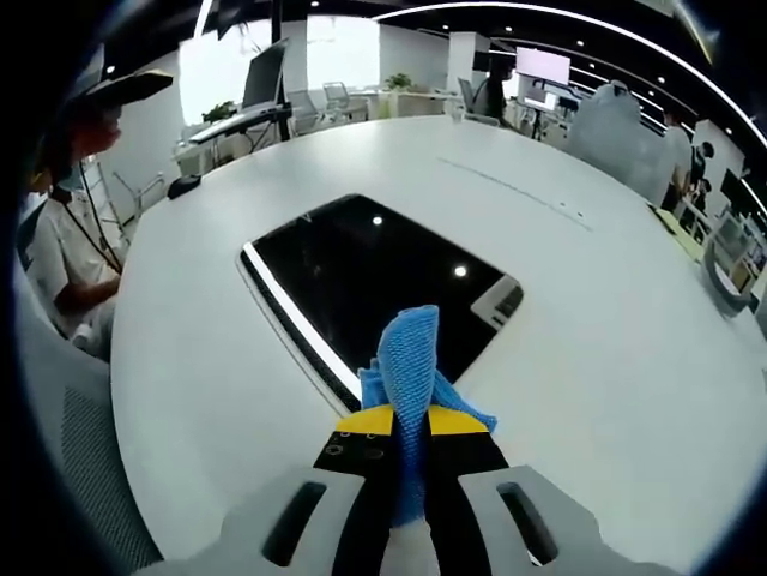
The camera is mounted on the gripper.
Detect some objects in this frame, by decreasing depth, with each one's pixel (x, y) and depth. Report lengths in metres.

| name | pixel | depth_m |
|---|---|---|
| green potted plant | [400, 82] | 3.036 |
| office chair | [339, 102] | 3.007 |
| office chair | [307, 118] | 2.203 |
| office chair | [466, 89] | 1.612 |
| black glass cooktop | [337, 274] | 0.199 |

